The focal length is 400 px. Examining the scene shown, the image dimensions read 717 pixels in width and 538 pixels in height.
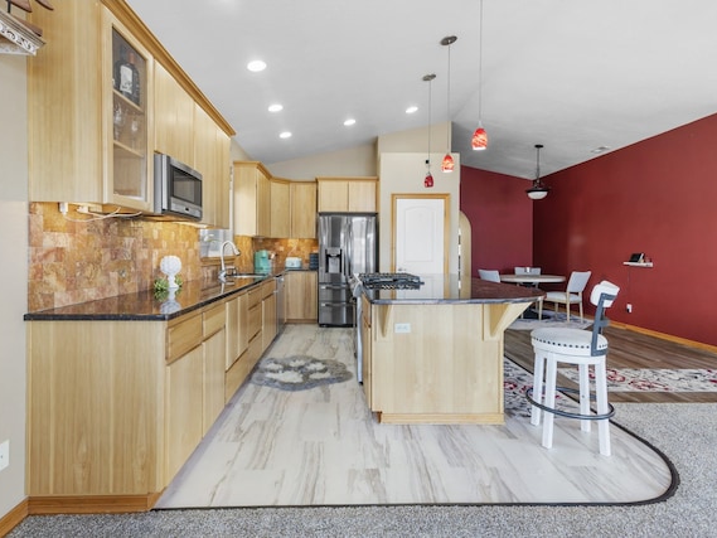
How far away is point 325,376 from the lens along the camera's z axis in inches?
146

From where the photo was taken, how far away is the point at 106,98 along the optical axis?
1755mm

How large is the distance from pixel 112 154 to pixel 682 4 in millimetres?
4218

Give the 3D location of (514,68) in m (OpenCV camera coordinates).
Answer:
(1.78, -2.29, 4.60)

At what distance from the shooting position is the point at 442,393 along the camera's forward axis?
269cm

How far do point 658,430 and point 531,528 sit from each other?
62.4 inches

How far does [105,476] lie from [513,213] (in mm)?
9000

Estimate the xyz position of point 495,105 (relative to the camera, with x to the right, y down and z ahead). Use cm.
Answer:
(192, -230, 565)

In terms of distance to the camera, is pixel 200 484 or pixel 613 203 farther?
pixel 613 203

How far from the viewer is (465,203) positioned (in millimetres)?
8963

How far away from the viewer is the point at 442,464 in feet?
7.18

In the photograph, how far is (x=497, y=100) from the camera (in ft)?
18.0

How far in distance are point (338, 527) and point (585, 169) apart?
24.7 ft

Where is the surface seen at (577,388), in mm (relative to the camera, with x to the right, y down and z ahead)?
(1843, 1009, 3412)

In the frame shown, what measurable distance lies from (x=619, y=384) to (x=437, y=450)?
225 cm

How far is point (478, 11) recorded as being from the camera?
343 cm

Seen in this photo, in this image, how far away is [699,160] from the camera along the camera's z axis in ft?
16.6

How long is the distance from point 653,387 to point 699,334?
226 cm

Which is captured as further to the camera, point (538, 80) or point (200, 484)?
point (538, 80)

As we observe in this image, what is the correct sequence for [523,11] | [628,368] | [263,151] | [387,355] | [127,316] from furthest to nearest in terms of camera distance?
[263,151] → [628,368] → [523,11] → [387,355] → [127,316]

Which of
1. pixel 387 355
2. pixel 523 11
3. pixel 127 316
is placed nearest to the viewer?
pixel 127 316

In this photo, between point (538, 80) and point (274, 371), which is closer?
point (274, 371)

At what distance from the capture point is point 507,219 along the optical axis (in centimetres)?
911
